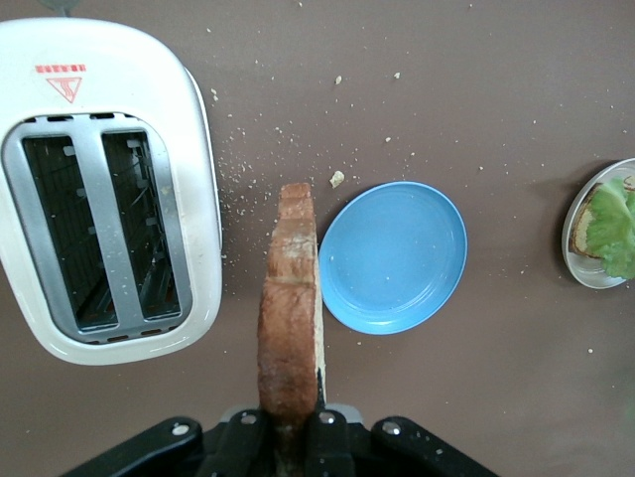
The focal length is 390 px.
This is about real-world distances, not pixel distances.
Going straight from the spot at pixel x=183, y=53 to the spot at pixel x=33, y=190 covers 0.21 metres.
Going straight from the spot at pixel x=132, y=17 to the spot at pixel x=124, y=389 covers 0.39 metres.
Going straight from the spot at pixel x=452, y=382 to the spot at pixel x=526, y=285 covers 0.18 metres.
